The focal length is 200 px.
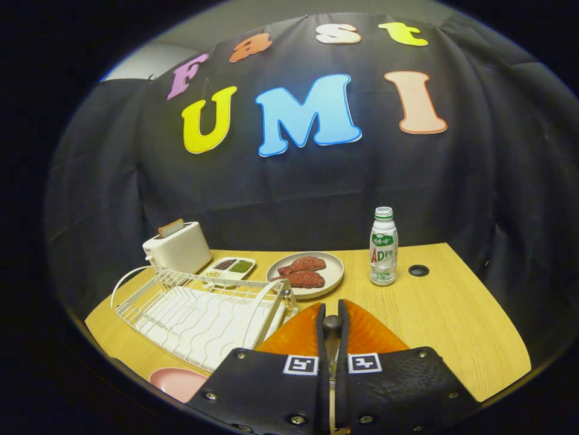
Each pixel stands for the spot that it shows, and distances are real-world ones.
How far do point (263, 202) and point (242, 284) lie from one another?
0.37 m

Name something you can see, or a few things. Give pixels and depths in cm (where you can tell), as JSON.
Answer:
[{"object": "white toaster", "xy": [178, 249], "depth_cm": 54.1}, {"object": "pink plate", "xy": [175, 382]}, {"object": "table", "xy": [460, 326], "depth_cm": 18.7}, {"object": "white wire dish rack", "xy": [201, 314]}, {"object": "small divided tray", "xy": [230, 269], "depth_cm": 57.5}, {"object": "white bottle", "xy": [383, 248], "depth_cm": 35.2}]

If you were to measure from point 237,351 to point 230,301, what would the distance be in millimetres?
401

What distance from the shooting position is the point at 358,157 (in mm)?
543

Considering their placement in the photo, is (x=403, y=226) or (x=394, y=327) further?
(x=403, y=226)

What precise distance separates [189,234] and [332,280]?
18.65 inches

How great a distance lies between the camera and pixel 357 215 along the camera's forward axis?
59.1 cm

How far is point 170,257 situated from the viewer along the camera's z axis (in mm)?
509

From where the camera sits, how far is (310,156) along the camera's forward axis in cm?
59.2

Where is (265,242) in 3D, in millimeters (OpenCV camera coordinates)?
(-91, 105, 729)

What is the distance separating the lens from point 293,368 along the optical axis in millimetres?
57

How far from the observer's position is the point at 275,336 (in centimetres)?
9.1

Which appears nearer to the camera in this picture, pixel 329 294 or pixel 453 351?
pixel 453 351

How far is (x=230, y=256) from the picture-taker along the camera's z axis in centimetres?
71.8

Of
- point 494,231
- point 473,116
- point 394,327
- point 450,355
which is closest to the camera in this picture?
point 450,355

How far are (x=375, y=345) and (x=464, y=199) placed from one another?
67.0 cm

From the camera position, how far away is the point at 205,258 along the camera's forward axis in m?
0.65

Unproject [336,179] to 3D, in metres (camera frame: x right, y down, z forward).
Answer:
(0.139, -0.134, 0.585)
